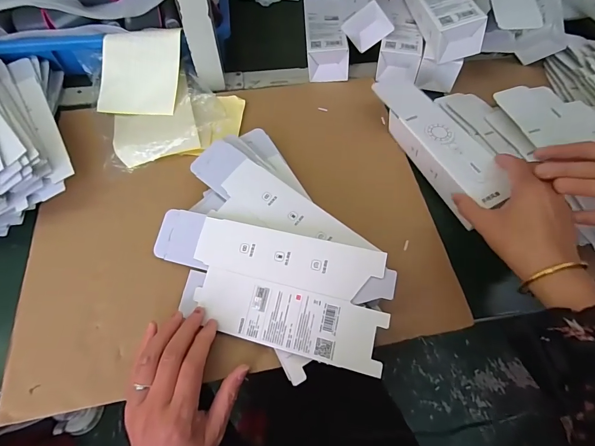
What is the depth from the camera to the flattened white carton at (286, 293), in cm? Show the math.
Edges: (161, 228), (385, 276)
Real span parallel to the image plane ≈ 25.5 cm
Span in pixels = √((385 - 161)² + (276 - 228)²) = 229 px
Focal length ≈ 350 px
Distance = focal length · real span / span in pixels = 350 · 25.5 / 229 = 39.0 cm
